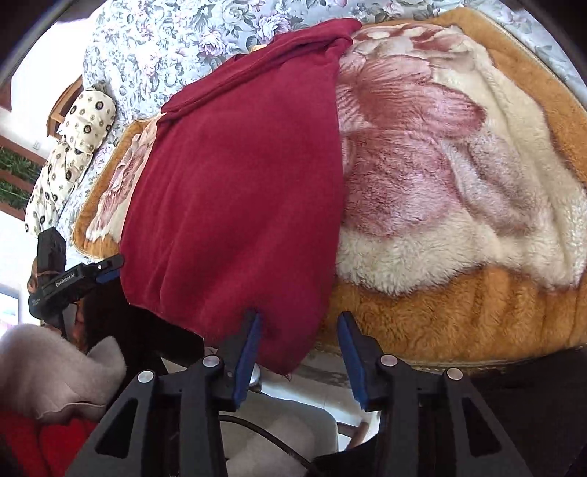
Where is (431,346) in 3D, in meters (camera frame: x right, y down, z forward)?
(0.071, 0.045, 0.095)

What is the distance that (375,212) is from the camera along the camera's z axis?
11.9 centimetres

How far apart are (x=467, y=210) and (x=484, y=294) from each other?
4.5 cm

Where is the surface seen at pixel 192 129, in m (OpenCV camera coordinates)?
(-0.139, -0.177, 0.251)

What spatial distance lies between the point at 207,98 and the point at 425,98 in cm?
31.9

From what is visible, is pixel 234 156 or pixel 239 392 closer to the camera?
pixel 239 392

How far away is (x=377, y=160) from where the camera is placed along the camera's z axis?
123 millimetres

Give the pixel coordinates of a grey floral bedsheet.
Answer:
[165, 33]

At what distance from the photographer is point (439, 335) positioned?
0.09m

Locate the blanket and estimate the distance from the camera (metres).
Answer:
(458, 191), 0.096 metres

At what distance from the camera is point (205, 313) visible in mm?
156

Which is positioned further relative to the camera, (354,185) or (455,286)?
(354,185)

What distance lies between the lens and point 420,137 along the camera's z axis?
0.11m

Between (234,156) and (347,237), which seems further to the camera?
(234,156)

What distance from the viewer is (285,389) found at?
0.54 meters

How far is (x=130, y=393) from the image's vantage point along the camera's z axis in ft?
0.17

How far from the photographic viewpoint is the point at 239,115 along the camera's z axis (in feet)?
0.65

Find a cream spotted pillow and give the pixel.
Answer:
(69, 154)

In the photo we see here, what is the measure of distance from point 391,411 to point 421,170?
0.12 m
